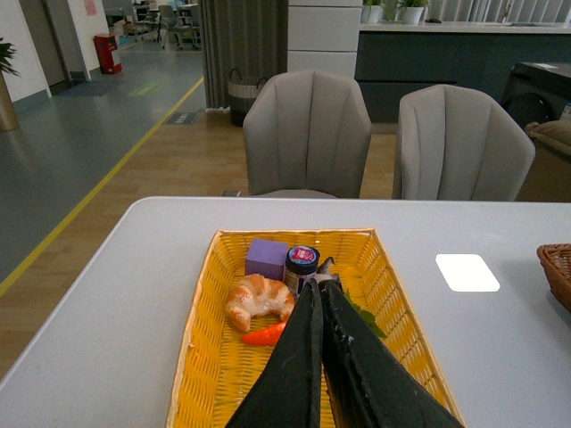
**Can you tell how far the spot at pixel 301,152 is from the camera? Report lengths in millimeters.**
1281 millimeters.

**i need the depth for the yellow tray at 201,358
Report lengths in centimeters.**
42.0 centimeters.

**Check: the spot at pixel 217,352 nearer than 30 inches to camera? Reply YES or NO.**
YES.

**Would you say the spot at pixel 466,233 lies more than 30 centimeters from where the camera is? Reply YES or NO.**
YES.

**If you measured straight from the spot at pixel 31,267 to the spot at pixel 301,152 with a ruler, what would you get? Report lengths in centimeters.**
150.8 centimeters.

